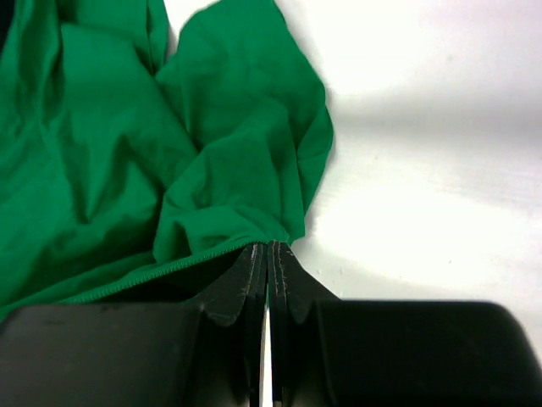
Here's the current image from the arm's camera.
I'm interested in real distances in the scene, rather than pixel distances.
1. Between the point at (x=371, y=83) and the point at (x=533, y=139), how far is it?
Going straight from the point at (x=533, y=139) to the point at (x=371, y=83) covers 11.2cm.
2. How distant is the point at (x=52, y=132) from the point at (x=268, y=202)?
The segment joining the point at (x=268, y=202) and the point at (x=52, y=132) has a length of 21.7cm.
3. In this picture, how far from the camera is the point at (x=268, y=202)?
From the lens, the point at (x=268, y=202) is about 24.5cm away.
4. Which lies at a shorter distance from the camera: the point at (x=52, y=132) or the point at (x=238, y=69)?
Looking at the point at (x=52, y=132) and the point at (x=238, y=69), what sits nearer the lens is the point at (x=238, y=69).
